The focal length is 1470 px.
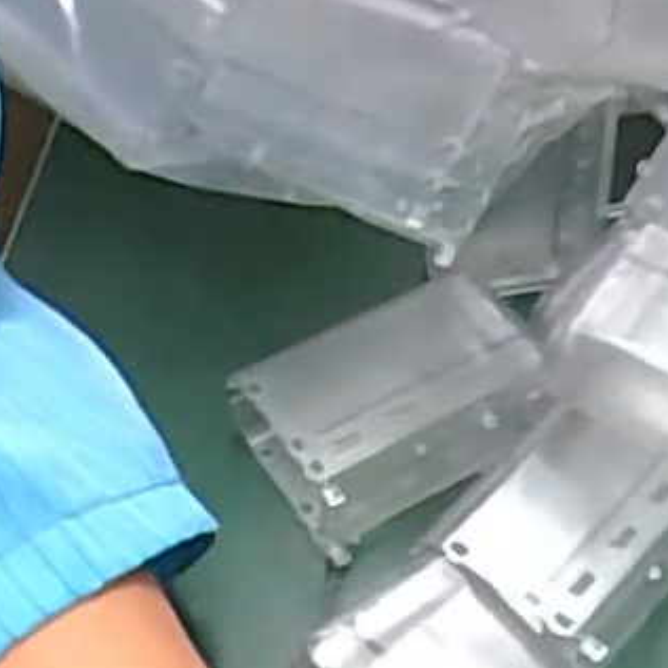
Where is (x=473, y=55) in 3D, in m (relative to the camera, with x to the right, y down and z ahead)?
(0.025, -0.050, 0.266)

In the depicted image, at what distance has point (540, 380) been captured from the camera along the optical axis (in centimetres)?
28.4

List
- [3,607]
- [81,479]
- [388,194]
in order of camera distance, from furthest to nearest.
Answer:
1. [388,194]
2. [81,479]
3. [3,607]

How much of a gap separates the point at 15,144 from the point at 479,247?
0.120 metres

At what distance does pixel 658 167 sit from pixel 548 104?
0.029 meters

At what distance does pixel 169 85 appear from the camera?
0.950 ft

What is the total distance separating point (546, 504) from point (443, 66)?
0.302ft

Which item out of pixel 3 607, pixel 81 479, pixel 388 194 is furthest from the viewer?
pixel 388 194

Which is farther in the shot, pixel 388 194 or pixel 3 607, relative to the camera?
pixel 388 194

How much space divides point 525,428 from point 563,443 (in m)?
0.011

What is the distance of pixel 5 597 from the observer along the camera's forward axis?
20.4cm

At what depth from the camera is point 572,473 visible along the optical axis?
11.59 inches

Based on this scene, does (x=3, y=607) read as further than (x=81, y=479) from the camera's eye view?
No

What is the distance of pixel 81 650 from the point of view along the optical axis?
0.202m

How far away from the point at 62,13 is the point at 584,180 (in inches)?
4.50

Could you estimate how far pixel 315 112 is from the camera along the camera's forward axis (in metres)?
0.269

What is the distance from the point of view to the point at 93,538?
0.217 metres

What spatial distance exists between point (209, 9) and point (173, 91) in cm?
1.7

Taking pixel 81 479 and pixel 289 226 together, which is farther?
pixel 289 226

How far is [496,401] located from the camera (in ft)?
0.937

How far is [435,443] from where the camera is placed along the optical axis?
28.5 cm

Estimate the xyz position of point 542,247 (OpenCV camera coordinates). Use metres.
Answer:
(0.048, -0.020, 0.335)

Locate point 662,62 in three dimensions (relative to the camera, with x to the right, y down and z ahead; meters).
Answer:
(0.064, -0.053, 0.286)
